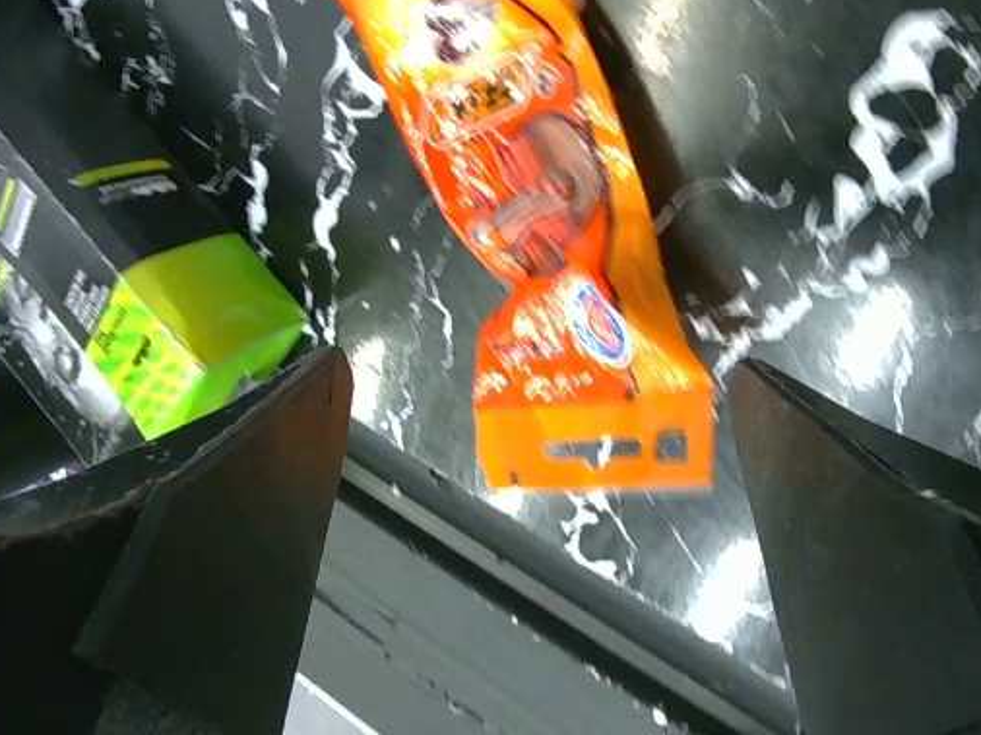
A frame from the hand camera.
Input: Working rightmost-first in the camera view, which should be grasped before the other, the black-and-lime Gillette blister pack @ (64, 239) or the glossy orange razor pack @ (592, 386)?
(A) the black-and-lime Gillette blister pack
(B) the glossy orange razor pack
Output: (B) the glossy orange razor pack
Input: Turn this picture upside down. Is the glossy orange razor pack @ (592, 386) then on the right or left of the black-and-lime Gillette blister pack @ (64, 239)?
(A) right
(B) left
Output: (B) left
